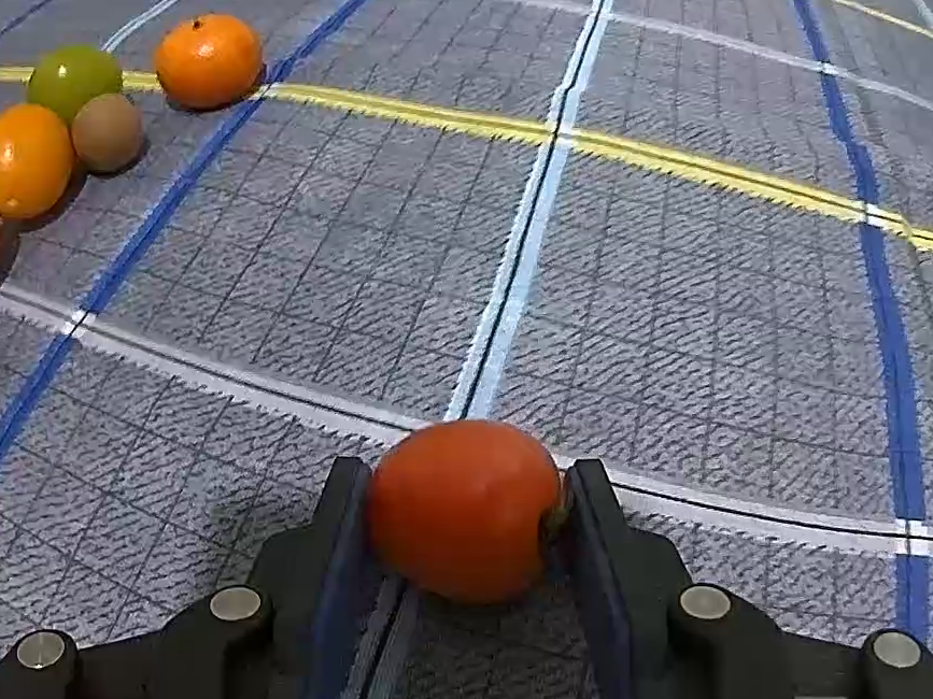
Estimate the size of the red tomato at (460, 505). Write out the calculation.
Real size ≈ 3.2 cm
Endpoints: (373, 469), (551, 543)
Size in pixels = √((551 − 373)² + (543 − 469)²) = 193 px
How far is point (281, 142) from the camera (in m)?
0.200
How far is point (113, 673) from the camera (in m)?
0.066
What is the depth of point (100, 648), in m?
0.070
